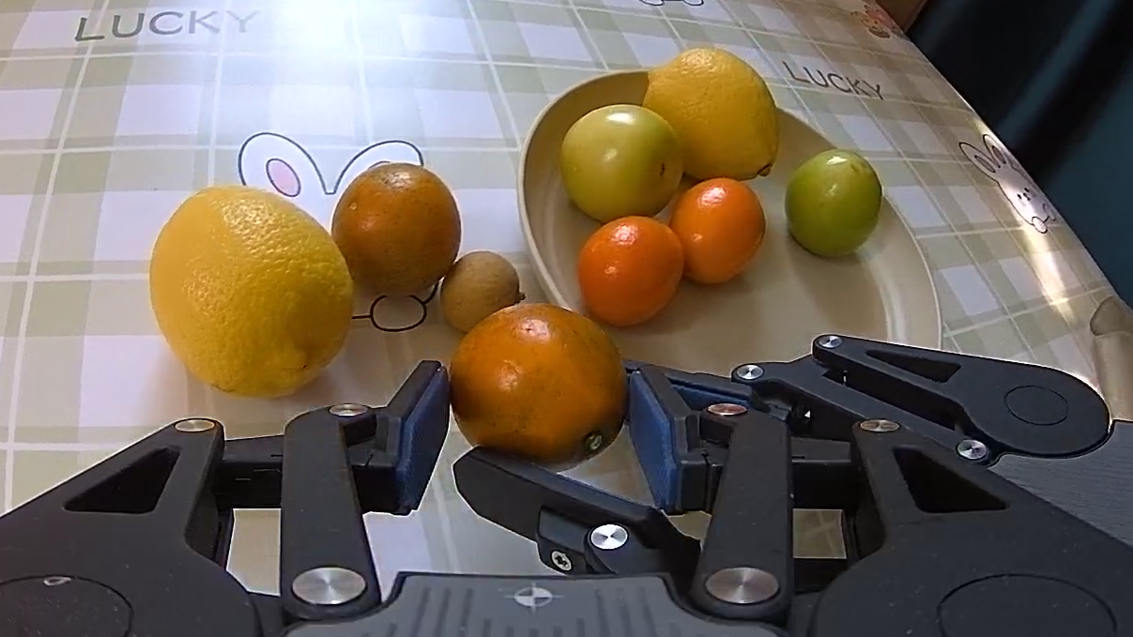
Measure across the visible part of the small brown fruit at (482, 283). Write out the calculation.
Actual span ≈ 2.7 cm
Endpoints: (441, 307), (513, 266)
Span in pixels = √((513 - 441)² + (307 - 266)²) = 83 px
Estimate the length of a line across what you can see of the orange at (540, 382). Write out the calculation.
Actual span ≈ 3.8 cm
Endpoints: (453, 359), (625, 405)
Span in pixels = √((625 - 453)² + (405 - 359)²) = 178 px
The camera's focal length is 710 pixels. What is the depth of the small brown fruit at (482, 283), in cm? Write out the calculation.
Depth = focal length · actual span / span in pixels = 710 · 2.7 / 83 = 23.1 cm
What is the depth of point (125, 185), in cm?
22.7
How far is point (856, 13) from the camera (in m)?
0.550
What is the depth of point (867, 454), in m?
0.085
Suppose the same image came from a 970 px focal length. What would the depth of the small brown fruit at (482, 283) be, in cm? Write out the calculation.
Depth = focal length · actual span / span in pixels = 970 · 2.7 / 83 = 31.6 cm
